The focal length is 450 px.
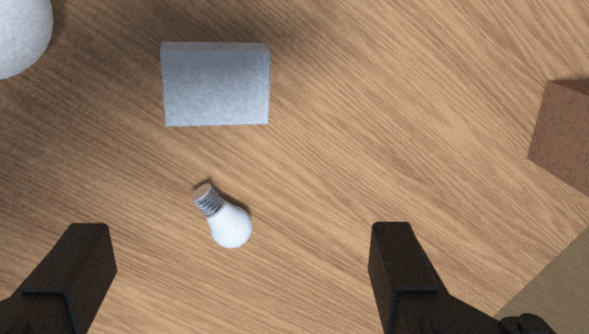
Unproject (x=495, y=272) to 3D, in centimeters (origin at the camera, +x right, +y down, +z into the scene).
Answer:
(18.3, 9.6, 41.8)

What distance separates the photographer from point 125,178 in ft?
0.99

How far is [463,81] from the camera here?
1.066ft

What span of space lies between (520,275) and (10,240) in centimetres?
42.3

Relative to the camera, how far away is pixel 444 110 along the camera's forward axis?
0.33 metres

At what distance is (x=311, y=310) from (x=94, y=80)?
0.25 m

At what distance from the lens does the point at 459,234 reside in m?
0.39

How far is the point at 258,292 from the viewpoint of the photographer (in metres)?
0.37

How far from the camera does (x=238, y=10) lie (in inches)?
10.67

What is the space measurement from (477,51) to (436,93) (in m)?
0.04

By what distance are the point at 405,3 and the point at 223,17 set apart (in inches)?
4.61

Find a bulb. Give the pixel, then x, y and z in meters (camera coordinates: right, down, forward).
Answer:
[222, 217], at (-0.048, 0.034, 0.303)

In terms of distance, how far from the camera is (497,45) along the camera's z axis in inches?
12.54

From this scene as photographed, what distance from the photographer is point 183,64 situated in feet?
0.82

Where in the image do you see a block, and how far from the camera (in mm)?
(215,83), 259 mm

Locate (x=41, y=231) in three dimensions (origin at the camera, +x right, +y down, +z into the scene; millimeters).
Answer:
(-171, 43, 305)
